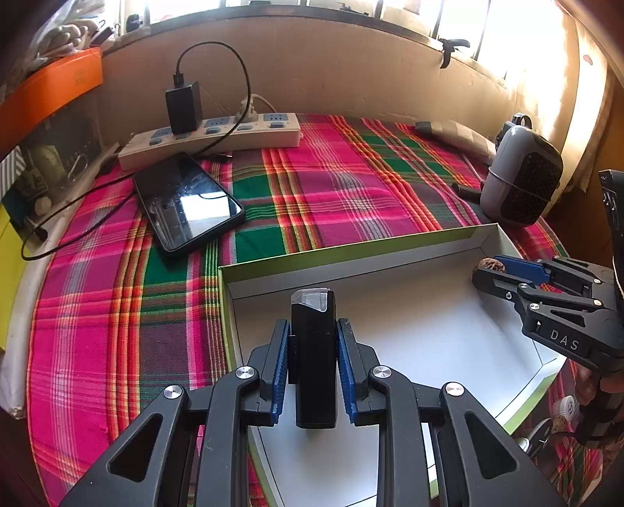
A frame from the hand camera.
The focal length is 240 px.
Which is farther out, the black lighter near (314, 351) or the spot at (377, 241)?
Answer: The spot at (377, 241), by depth.
Find the distance between the black lighter near (314, 351) and the spot at (305, 366).
Answer: The distance is about 0.8 cm.
Camera distance of the spot at (305, 366)?
Answer: It's 9.8 cm away.
What's the range from the camera to the spot at (131, 233)?
Answer: It's roughly 17.4 cm from the lens.
camera to the spot at (351, 349) distance pls
Answer: Close to 8.9 cm.
What's the camera's distance to the spot at (490, 171)?
Answer: It's 21.3 cm away.
Which of the spot at (210, 147) and the spot at (223, 106) is at the greater distance from the camera?
Answer: The spot at (223, 106) lies farther out.
